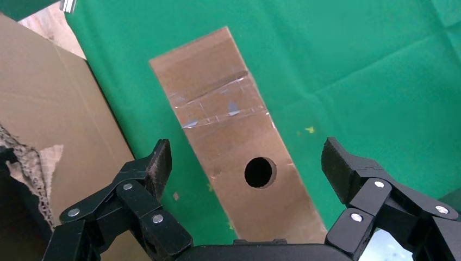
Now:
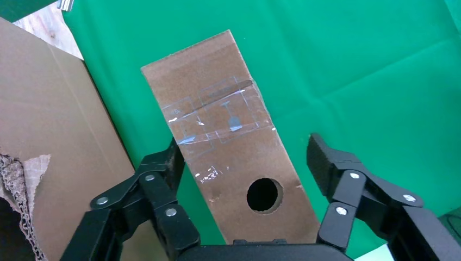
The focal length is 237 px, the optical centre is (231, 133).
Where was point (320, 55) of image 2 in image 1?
[313, 51]
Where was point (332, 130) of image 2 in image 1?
[326, 122]
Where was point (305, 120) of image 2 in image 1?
[299, 113]
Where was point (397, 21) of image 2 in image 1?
[386, 18]
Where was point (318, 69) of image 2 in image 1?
[311, 64]
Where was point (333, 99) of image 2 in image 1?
[326, 92]
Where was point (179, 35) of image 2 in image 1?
[178, 33]
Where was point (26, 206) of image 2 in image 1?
[44, 190]
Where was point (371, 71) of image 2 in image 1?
[361, 66]
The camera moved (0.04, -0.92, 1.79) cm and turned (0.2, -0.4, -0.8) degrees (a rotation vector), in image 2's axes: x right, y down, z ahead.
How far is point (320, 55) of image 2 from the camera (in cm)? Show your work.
Same point in image 1: (313, 51)
Lens distortion: small
With the camera's turn undone = (313, 51) rotated by (-0.2, 0.4, 0.8) degrees = (316, 53)
Parallax in x = 316 − 320 = -4 px, too small to triangulate
Depth ≈ 36.8 cm
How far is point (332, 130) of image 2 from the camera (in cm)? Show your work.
Same point in image 1: (326, 122)
Lens distortion: small
With the camera's turn undone = (326, 122) rotated by (-0.2, 0.4, 0.8) degrees = (328, 124)
Parallax in y = 124 − 130 = -6 px, too small to triangulate
Depth ≈ 37.5 cm
